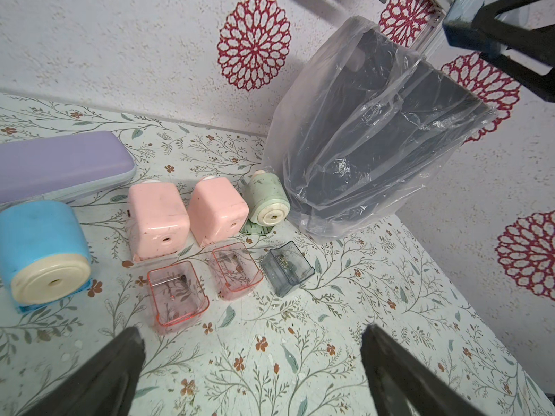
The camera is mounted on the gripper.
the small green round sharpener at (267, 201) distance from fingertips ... 9.3 inches
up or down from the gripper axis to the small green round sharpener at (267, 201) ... down
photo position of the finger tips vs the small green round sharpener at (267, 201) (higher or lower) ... lower
